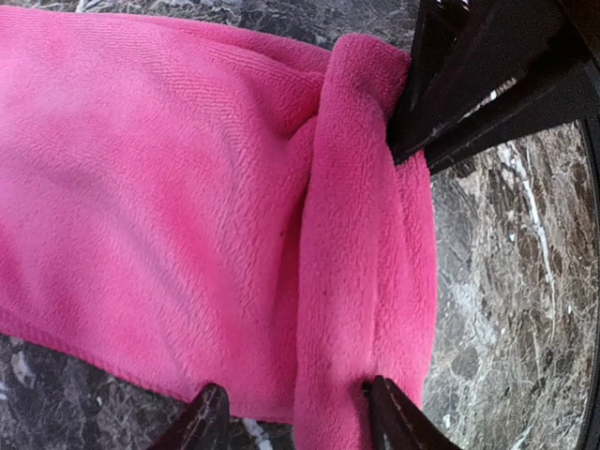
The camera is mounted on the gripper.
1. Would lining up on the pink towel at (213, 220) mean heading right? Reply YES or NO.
NO
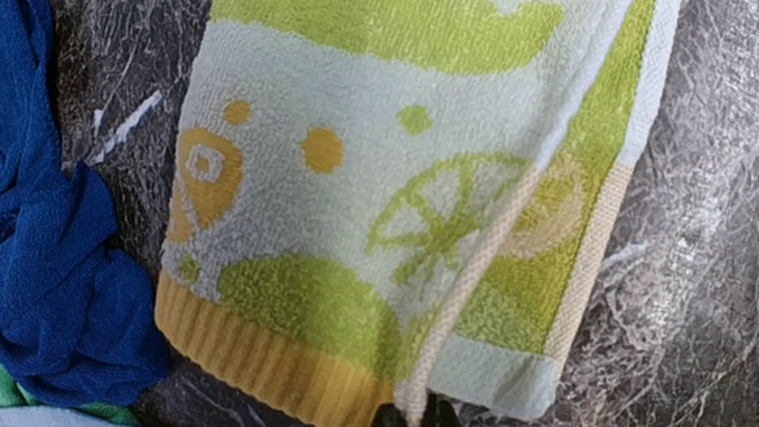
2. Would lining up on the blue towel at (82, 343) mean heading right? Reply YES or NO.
NO
